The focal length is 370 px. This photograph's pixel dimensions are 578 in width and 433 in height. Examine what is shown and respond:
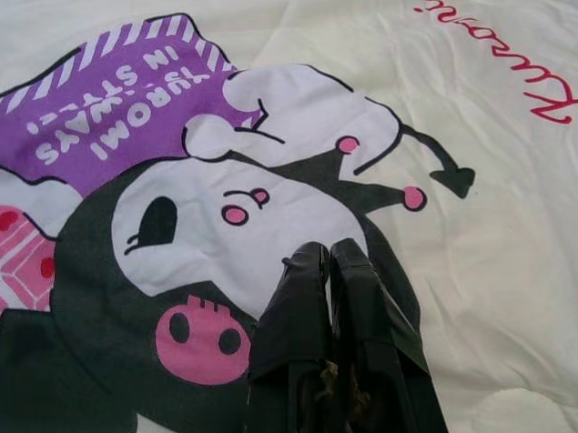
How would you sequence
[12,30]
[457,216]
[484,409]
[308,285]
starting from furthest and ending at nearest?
[12,30], [457,216], [484,409], [308,285]

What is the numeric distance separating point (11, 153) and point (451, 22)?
26.2 centimetres

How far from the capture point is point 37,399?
12.7cm

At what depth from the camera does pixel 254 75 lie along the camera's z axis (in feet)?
0.603

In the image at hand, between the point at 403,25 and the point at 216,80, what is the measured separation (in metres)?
0.133

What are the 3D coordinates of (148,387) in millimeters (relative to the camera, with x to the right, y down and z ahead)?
(-47, 58, 125)

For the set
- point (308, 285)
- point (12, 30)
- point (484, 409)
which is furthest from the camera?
point (12, 30)

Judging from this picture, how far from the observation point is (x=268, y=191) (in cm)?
15.9

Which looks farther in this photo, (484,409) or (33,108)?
(33,108)

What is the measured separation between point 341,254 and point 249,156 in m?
0.092

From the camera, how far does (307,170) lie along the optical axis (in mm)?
166

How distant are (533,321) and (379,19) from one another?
195 millimetres

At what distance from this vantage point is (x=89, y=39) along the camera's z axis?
0.617 ft

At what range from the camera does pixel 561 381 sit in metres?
0.127

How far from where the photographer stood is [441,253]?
15.2cm

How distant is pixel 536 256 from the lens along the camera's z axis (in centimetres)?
15.4

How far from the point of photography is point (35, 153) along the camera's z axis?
0.518 ft

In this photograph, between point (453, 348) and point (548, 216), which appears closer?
point (453, 348)

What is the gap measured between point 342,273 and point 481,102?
17.2 centimetres

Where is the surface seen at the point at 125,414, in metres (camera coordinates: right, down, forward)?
(-0.056, 0.067, 0.125)

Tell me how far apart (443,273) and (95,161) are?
0.155 m

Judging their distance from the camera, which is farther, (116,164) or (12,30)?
(12,30)

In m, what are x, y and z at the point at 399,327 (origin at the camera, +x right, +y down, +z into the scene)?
(0.020, 0.020, 0.068)
